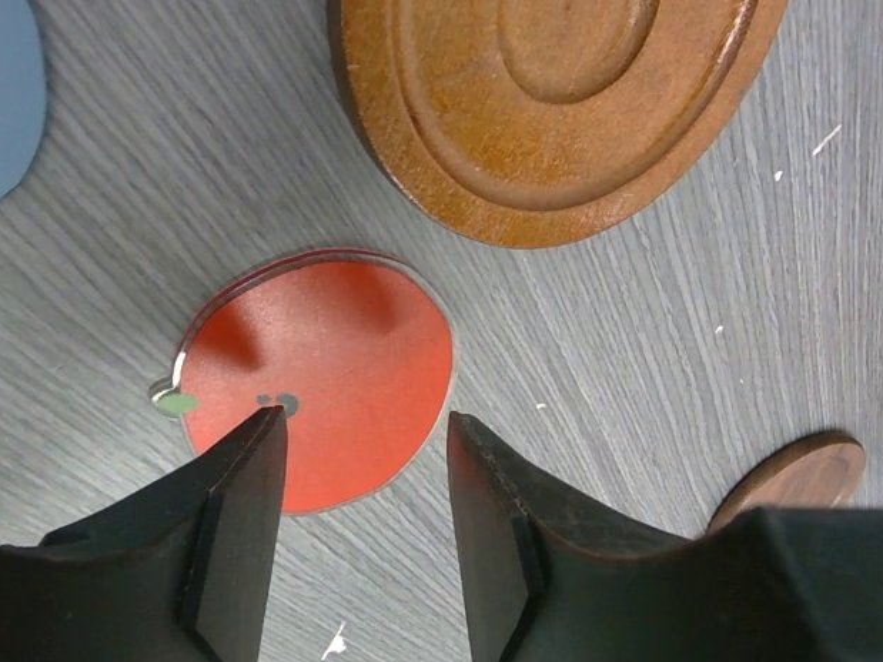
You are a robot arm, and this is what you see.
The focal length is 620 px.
Compared with the jaws, the orange disc at pixel 318,338 is off to the left.
Compared with the jaws, the ringed wooden coaster at pixel 541,107 is off to the right.
Compared with the jaws, the rimmed brown coaster at pixel 809,477 is off to the right.
The approach-axis offset between the TCP and the orange disc at pixel 318,338 is 2.3 centimetres.
Along the gripper's pointing direction, the rimmed brown coaster at pixel 809,477 lies ahead of the fingertips by 5.6 centimetres.
